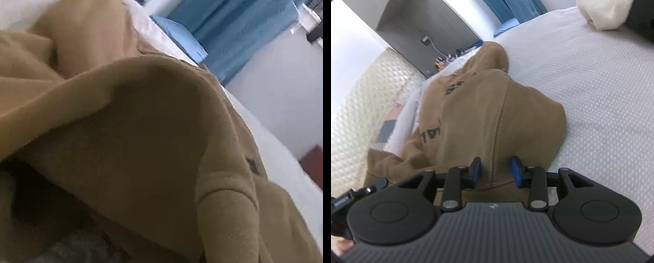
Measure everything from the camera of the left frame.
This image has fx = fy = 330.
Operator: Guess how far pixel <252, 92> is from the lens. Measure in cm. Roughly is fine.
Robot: ~244 centimetres
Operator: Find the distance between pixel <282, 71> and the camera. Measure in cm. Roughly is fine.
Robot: ~234 centimetres
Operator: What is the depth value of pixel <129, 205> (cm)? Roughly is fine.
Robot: ~17 centimetres
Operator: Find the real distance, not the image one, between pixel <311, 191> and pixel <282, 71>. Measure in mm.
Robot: ~1779 millimetres
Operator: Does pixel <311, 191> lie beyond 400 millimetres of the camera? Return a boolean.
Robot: True
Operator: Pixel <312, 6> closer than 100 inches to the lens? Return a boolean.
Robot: True
